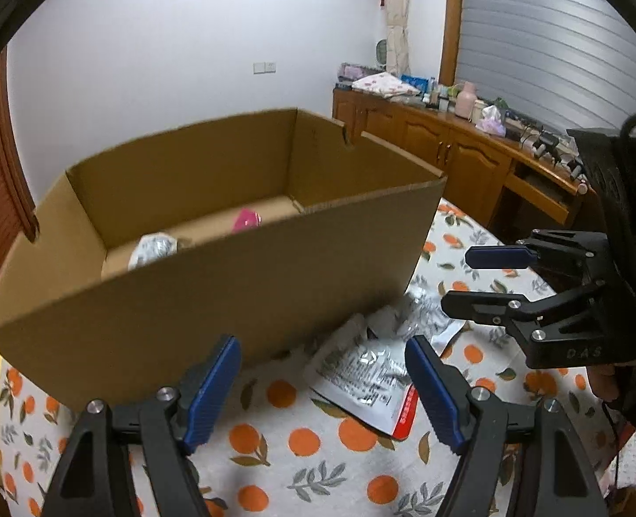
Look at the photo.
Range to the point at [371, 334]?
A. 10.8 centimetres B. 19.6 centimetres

B

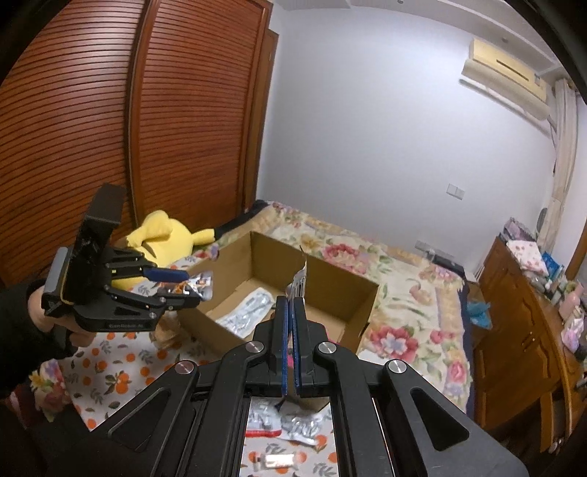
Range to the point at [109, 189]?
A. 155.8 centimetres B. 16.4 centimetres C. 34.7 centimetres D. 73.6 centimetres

B

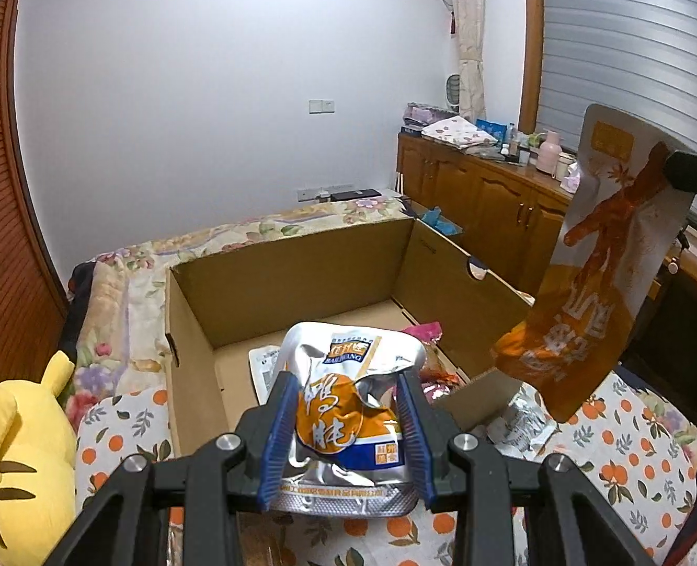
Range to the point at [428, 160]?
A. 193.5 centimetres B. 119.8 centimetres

A

